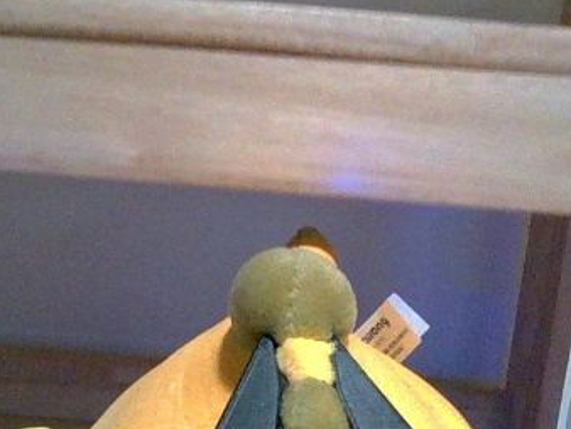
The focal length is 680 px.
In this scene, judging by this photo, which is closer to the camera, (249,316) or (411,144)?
(249,316)

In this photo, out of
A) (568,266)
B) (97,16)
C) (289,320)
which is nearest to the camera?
(289,320)

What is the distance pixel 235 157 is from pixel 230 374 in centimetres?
16.3

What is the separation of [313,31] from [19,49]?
4.46 inches

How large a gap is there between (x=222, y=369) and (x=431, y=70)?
183 millimetres

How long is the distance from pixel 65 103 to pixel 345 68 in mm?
110

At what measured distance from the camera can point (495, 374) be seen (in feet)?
2.118

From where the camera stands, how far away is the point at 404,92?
0.261 metres

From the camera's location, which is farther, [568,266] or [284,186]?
[568,266]

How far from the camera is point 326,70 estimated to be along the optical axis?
259 mm

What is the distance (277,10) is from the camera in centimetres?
25.5

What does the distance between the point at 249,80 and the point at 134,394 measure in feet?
0.524

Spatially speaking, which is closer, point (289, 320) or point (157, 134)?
point (289, 320)

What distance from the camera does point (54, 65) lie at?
0.253 metres

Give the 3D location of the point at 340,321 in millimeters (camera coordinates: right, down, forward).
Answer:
(8, 16, 103)

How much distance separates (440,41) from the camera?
0.847ft

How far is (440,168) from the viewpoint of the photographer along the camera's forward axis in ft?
0.876

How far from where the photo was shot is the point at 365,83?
26.0 cm

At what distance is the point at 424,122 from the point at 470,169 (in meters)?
0.026

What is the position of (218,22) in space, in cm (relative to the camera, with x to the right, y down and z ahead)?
(-2.6, -7.3, 25.4)

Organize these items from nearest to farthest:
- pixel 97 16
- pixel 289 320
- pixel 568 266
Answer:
1. pixel 289 320
2. pixel 97 16
3. pixel 568 266

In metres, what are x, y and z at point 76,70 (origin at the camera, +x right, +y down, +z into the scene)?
(-0.081, -0.056, 0.254)

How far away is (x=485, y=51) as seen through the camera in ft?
0.851
